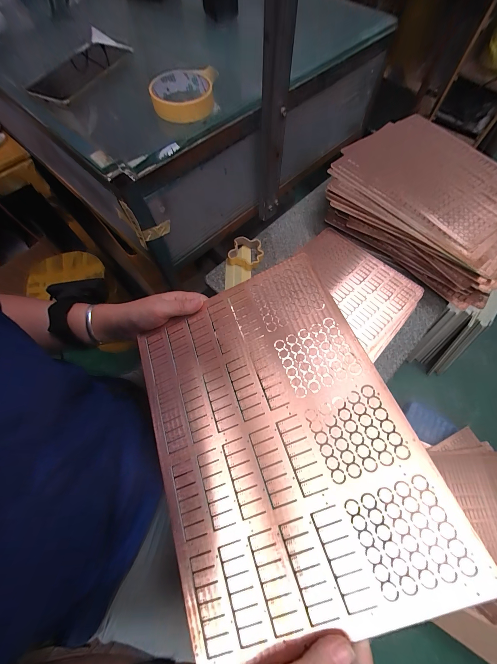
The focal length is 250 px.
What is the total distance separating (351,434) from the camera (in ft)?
0.72

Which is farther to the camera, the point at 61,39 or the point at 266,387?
the point at 61,39

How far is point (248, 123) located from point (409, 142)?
1.467 ft

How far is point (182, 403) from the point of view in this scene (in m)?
0.28

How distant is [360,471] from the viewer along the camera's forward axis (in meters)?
0.21

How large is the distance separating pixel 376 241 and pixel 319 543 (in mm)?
550

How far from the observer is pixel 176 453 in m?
0.26

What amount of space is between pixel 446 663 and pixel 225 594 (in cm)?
157.4

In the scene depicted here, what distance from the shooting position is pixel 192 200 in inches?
16.24

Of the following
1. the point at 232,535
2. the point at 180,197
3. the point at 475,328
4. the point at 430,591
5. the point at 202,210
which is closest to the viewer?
the point at 430,591

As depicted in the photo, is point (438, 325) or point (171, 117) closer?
point (171, 117)

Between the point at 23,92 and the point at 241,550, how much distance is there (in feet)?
2.12

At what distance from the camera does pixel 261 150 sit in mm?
422

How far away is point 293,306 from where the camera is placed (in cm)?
28.5

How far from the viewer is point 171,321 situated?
1.060ft

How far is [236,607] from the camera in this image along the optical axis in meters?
0.20

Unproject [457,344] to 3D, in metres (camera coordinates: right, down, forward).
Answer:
(0.692, 0.044, 0.791)

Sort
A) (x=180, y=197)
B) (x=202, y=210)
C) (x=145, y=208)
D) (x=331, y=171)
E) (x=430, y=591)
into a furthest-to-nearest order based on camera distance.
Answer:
(x=331, y=171) → (x=202, y=210) → (x=180, y=197) → (x=145, y=208) → (x=430, y=591)

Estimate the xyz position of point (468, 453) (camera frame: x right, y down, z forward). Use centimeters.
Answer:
(61.7, 34.3, 65.7)

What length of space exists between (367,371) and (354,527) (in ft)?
0.43

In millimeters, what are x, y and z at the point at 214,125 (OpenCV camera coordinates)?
(-47, -289, 363)

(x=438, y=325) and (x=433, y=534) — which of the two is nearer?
(x=433, y=534)

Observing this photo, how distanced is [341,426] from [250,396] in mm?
93
